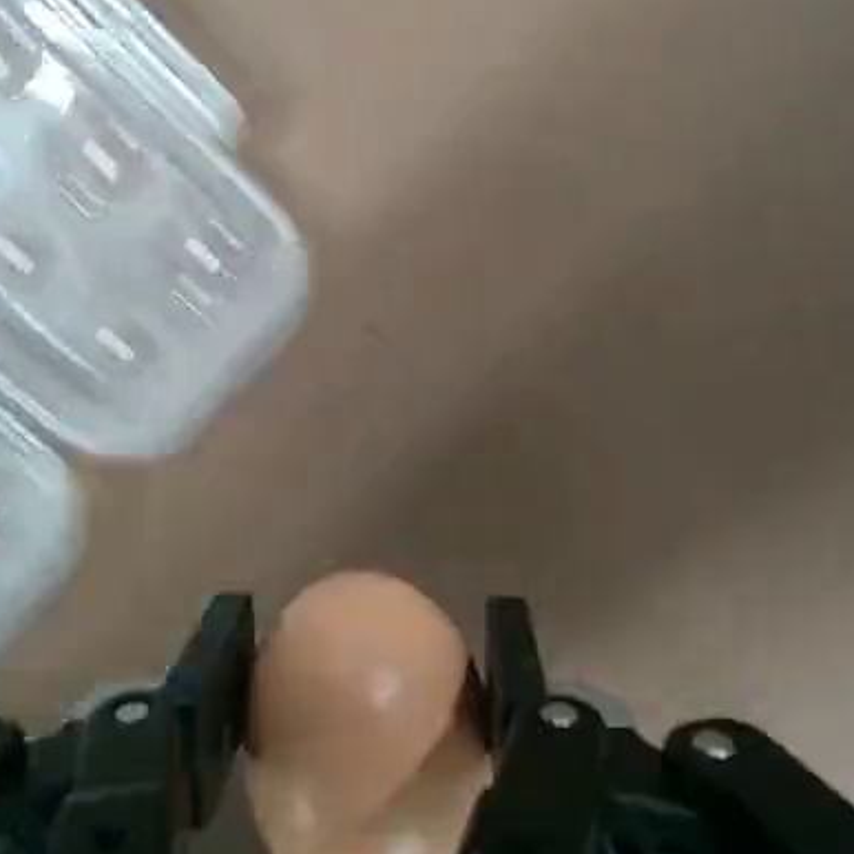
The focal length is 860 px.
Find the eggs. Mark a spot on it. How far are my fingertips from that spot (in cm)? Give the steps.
Where the fingertips would meet: at (372, 638), depth ≈ 15.6 cm
Eggs: at (363, 667), depth ≈ 13.2 cm
Ahead = object depth − fingertip depth = 13.2 − 15.6 = -2.4 cm
Right of the fingertips ≈ 0.0 cm
Down from the fingertips ≈ -0.3 cm
Straight-line distance = √(ahead² + right² + down²) = √((-2.4)² + 0.0² + (-0.3)²) = 2.4 cm
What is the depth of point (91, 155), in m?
0.288
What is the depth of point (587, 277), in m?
0.320
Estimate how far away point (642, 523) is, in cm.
34.7
